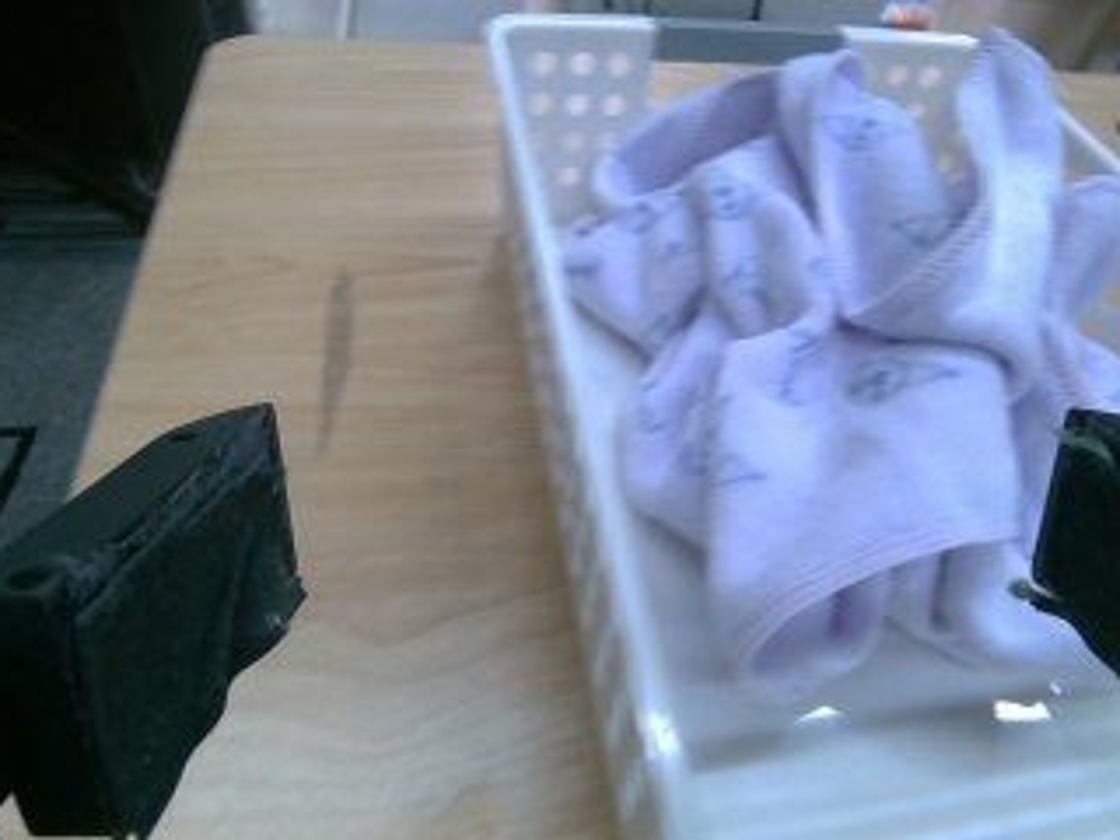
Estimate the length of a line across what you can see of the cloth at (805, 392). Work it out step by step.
Actual size ~ 13.3 cm
Endpoints: (621, 431), (1076, 336)
Apparent size = sqrt((1076 - 621)**2 + (431 - 336)**2) = 465 px
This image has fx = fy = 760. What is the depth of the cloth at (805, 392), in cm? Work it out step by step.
Distance from the camera = focal length * actual size / apparent size = 760 * 13.3 / 465 = 21.7 cm
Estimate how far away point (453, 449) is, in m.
0.249
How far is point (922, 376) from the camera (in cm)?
19.2
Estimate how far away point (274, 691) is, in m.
0.193
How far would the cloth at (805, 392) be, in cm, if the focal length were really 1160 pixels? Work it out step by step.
Distance from the camera = focal length * actual size / apparent size = 1160 * 13.3 / 465 = 33.2 cm
